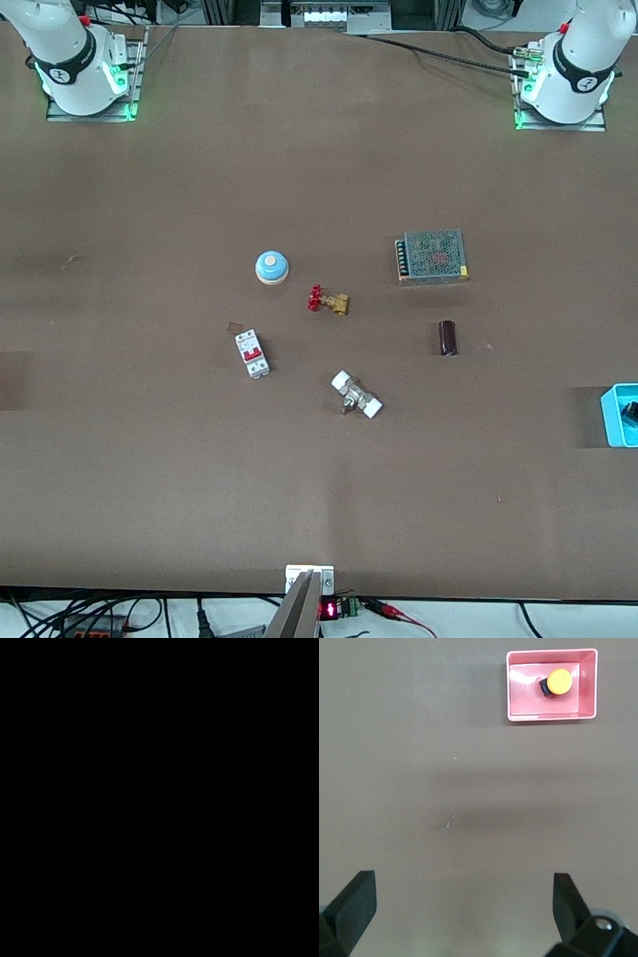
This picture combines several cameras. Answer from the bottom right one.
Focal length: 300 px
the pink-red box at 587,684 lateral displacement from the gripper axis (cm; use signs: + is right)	+18
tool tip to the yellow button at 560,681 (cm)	39
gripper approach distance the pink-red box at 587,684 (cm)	37
